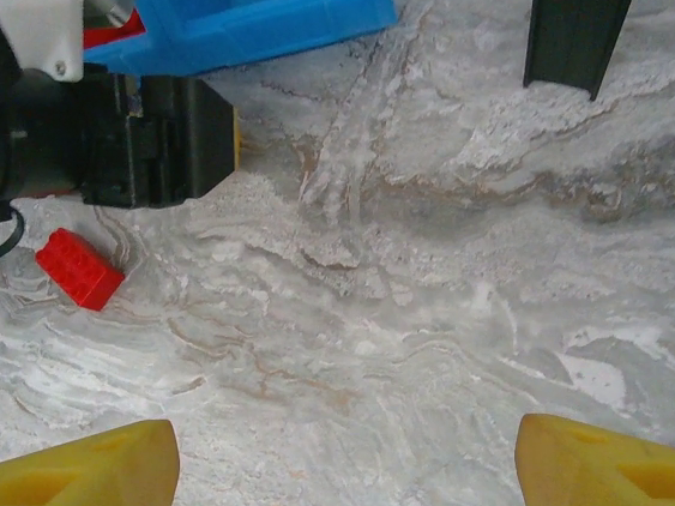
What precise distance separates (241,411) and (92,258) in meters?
0.155

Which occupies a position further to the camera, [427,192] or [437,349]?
[427,192]

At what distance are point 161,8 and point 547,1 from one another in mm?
235

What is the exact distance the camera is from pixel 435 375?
10.13 inches

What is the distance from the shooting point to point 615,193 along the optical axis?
25.9 centimetres

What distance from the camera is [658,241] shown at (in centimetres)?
24.5

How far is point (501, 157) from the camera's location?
285 mm

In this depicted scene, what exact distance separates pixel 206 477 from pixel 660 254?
0.934ft

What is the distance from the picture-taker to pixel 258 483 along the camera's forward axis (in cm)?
26.8

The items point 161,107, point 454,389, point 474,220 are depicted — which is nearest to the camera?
point 161,107

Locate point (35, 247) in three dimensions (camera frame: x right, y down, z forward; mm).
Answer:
(-244, -4, 378)

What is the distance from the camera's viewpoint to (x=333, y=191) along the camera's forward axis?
31.2cm

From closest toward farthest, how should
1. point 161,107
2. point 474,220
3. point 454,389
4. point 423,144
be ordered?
point 161,107 < point 454,389 < point 474,220 < point 423,144

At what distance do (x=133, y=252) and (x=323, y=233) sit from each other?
148 mm

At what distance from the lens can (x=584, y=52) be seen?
0.834ft

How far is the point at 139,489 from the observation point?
7.8cm

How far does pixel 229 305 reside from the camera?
0.309 metres

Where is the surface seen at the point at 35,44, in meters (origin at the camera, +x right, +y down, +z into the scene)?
(-0.133, -0.091, 0.207)

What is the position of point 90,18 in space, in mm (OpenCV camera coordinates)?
(-117, -111, 223)

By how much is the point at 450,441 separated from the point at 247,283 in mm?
158

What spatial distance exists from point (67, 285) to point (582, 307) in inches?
13.06

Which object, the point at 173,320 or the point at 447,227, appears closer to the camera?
the point at 447,227

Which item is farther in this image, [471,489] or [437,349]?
[437,349]
